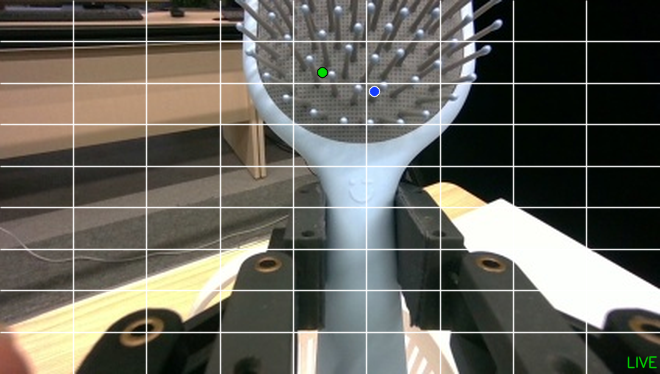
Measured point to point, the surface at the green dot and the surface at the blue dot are 1.5 cm apart.
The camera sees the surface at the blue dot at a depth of 9.0 cm.
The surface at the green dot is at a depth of 9.0 cm.
